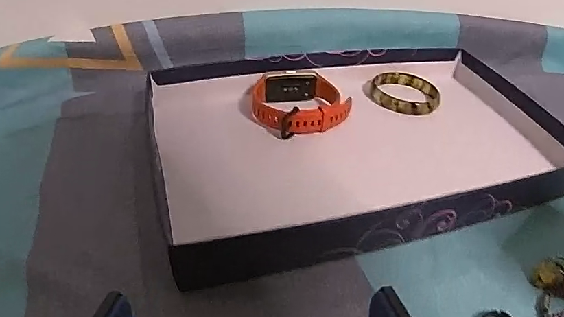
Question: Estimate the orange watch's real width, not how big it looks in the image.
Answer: Looks like 7.1 cm.

